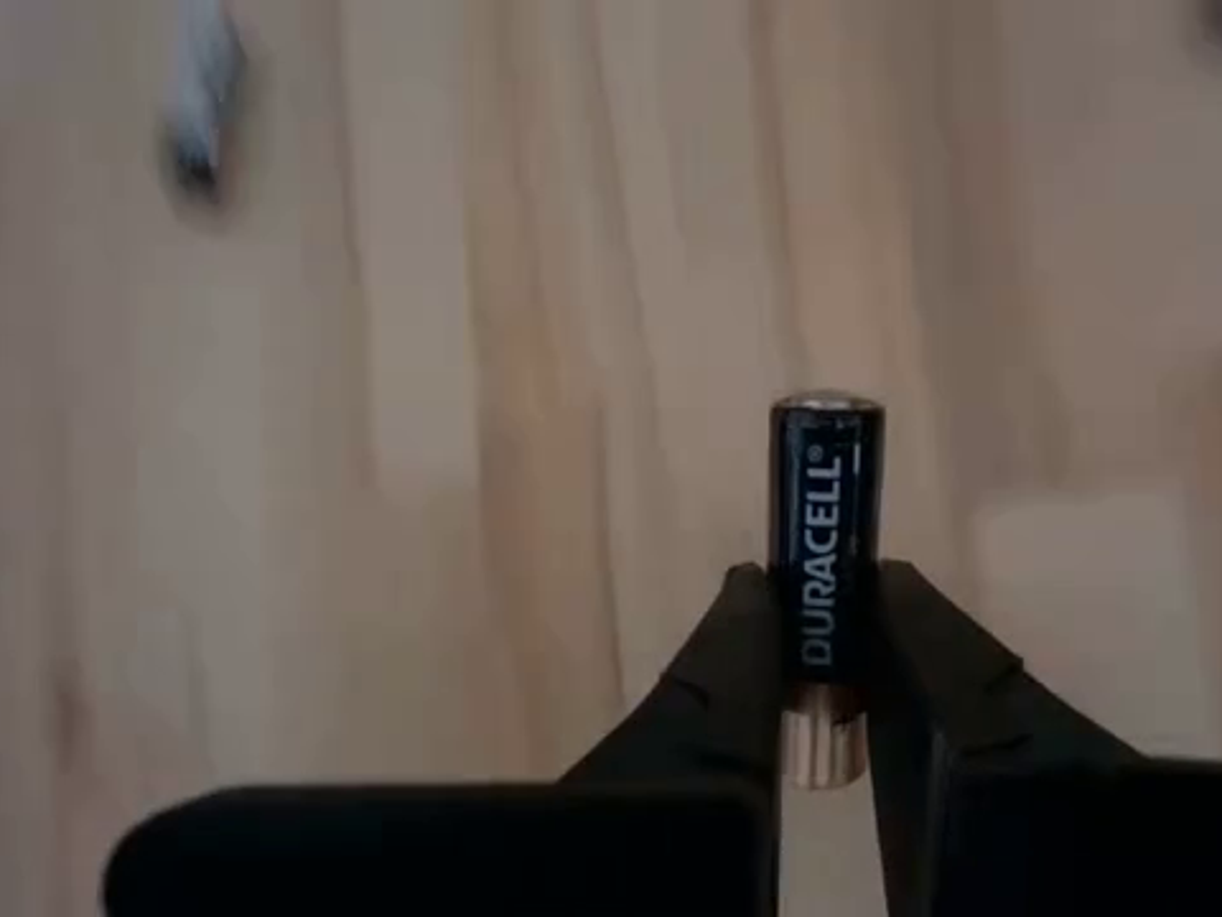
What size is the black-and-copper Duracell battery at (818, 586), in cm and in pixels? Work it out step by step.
Actual size ~ 4.4 cm
Edge pixels: (808, 788), (829, 394)
Size in pixels = sqrt((829 - 808)**2 + (788 - 394)**2) = 395 px
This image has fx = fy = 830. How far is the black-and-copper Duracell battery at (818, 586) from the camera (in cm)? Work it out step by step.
Distance from the camera = focal length * actual size / size in pixels = 830 * 4.4 / 395 = 9.2 cm
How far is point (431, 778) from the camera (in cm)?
16.5
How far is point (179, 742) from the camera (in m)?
0.164
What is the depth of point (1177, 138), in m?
0.169
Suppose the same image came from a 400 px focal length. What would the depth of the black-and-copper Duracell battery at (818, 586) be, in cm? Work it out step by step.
Distance from the camera = focal length * actual size / size in pixels = 400 * 4.4 / 395 = 4.5 cm
